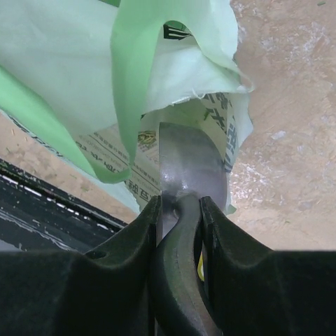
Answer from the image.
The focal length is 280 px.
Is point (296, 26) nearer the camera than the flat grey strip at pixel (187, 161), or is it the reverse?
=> the flat grey strip at pixel (187, 161)
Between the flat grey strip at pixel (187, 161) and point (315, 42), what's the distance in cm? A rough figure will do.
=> ~24 centimetres
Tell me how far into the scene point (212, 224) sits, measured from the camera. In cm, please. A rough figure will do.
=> ~10 centimetres
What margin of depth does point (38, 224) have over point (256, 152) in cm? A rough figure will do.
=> ~11 centimetres
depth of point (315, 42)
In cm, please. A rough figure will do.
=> ~28 centimetres
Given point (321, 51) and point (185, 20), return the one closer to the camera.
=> point (185, 20)
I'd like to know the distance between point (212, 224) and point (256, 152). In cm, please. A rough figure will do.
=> ~25 centimetres
